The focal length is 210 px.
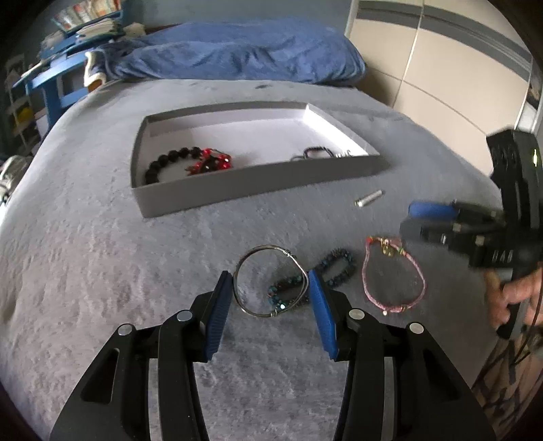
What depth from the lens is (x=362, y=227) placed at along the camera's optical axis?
0.639ft

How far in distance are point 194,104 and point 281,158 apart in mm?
295

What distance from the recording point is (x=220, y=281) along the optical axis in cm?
10.5

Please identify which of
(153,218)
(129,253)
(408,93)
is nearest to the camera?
(129,253)

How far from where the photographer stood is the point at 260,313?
12.8 cm

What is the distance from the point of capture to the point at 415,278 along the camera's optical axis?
0.158 m

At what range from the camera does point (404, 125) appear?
56.6cm

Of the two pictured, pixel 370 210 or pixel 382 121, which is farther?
pixel 382 121

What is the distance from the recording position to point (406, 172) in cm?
30.4

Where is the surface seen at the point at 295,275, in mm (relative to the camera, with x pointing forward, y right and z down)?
(150, 17, 38)

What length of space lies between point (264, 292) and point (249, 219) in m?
0.068

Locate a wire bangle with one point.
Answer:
(270, 280)

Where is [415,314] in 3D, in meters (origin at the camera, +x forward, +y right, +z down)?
(0.132, 0.120, 0.075)

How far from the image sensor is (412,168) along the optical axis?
12.74 inches

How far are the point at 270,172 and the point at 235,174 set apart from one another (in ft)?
0.111

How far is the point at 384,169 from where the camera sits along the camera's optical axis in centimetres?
29.4

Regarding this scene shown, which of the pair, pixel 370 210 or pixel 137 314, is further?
pixel 370 210

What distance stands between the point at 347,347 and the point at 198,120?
1.109ft
